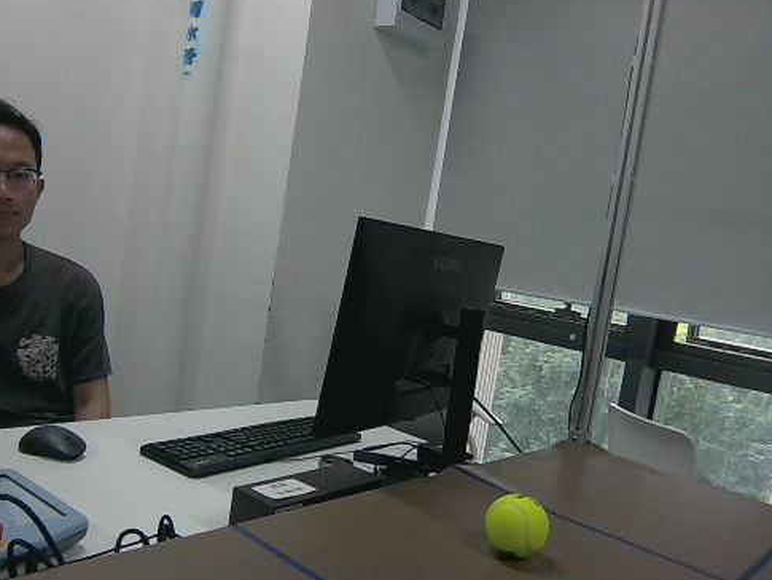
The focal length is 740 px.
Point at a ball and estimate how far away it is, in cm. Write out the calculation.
Pixel: (518, 529)
Edges: (486, 525), (549, 525)
Apparent size = 549 − 486 = 63 px
Real size ≈ 7.1 cm
Depth = focal length × real size ÷ apparent size = 740 × 7.1 ÷ 63 = 83.4 cm
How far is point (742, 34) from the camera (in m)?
2.221
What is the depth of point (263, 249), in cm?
237.6
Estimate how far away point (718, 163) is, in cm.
225.8
